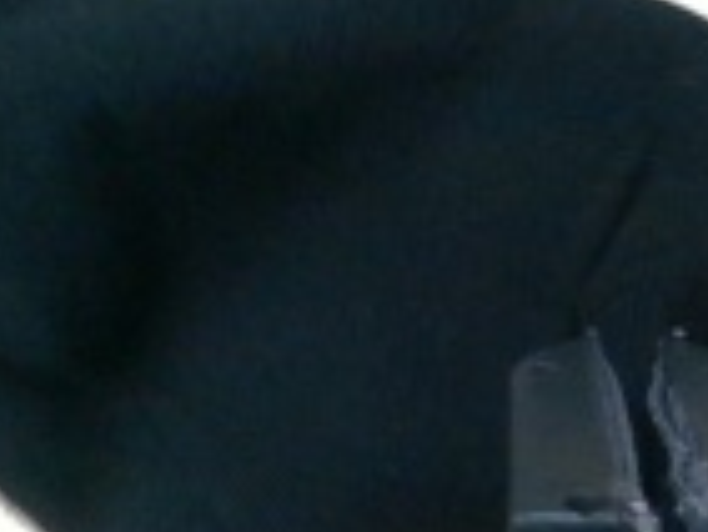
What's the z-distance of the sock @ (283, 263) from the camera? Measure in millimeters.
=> About 163 mm
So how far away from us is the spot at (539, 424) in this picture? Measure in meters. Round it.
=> About 0.09 m
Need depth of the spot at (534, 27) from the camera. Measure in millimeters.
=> About 141 mm
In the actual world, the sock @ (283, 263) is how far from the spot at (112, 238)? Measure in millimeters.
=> About 26 mm
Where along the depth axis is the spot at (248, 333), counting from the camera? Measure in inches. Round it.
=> About 6 in
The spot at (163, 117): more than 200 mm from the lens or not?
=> Nope
